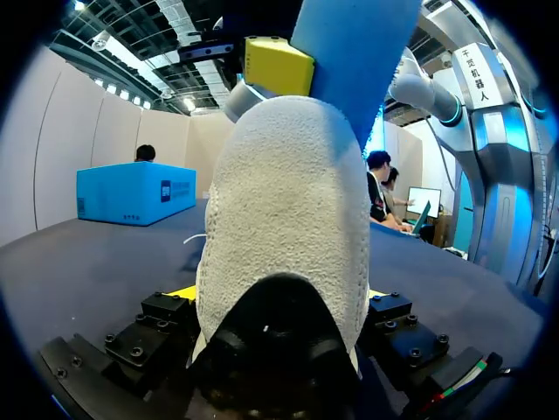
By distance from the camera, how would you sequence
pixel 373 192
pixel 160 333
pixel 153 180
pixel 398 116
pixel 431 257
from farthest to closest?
pixel 398 116, pixel 373 192, pixel 153 180, pixel 431 257, pixel 160 333

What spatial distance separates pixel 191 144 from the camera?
2.408m

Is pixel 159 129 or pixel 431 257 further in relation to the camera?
pixel 159 129

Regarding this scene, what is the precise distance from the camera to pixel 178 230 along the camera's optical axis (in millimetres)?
333

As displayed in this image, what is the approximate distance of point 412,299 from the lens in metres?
0.137

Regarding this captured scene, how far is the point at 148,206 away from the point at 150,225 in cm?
4.1

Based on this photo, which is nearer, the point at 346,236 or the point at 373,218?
the point at 346,236

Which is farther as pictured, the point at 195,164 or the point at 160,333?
the point at 195,164

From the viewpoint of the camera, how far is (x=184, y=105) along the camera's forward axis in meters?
4.462

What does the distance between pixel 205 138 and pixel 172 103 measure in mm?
3750

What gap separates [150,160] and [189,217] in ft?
4.345

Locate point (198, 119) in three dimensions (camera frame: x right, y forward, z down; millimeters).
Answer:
(-1194, 2342, -1427)

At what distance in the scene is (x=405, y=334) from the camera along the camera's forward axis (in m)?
0.044

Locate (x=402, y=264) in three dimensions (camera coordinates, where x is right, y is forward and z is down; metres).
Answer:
(0.187, 0.225, 0.076)

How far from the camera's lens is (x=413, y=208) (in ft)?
6.751

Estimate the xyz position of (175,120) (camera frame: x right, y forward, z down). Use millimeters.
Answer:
(-1502, 2168, -1382)

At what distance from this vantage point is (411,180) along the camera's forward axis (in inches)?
88.07

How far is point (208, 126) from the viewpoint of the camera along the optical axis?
233.4 cm

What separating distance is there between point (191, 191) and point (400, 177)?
8.486 feet

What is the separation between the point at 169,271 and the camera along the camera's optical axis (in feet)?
0.575

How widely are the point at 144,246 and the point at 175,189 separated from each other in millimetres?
291

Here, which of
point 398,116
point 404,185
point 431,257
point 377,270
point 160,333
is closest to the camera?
point 160,333
